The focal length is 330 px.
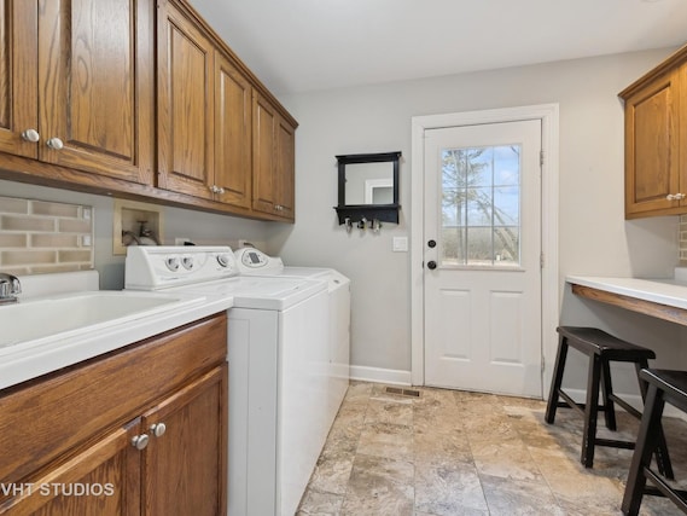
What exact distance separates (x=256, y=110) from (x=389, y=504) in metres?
2.19

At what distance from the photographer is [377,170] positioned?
262cm

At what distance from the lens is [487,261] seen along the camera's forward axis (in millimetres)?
2488

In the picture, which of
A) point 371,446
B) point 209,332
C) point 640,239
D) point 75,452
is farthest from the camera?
point 640,239

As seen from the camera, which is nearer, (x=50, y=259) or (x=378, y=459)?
(x=50, y=259)

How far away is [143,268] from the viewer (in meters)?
1.28

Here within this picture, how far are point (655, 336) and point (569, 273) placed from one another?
0.65 meters

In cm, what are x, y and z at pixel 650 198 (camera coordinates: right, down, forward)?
(188, -36, 211)

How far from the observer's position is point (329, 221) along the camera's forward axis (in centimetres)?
273

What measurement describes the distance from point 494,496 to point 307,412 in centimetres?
90

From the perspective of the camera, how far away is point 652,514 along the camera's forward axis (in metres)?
1.39

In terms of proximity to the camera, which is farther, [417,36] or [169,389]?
[417,36]

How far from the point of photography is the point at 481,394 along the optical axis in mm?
2470

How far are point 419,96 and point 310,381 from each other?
7.38 feet

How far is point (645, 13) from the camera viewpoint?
192 cm

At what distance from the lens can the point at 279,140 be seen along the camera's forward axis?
2424 millimetres

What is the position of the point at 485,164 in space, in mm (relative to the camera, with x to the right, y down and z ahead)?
(1052, -692, 2486)

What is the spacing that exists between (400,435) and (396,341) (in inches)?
32.1

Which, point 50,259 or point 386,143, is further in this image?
point 386,143

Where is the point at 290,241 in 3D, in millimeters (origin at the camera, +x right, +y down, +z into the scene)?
(-465, -146, 2801)

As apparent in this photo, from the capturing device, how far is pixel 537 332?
2420mm

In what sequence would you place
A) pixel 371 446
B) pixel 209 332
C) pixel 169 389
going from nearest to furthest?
1. pixel 169 389
2. pixel 209 332
3. pixel 371 446

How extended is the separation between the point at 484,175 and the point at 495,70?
767 millimetres
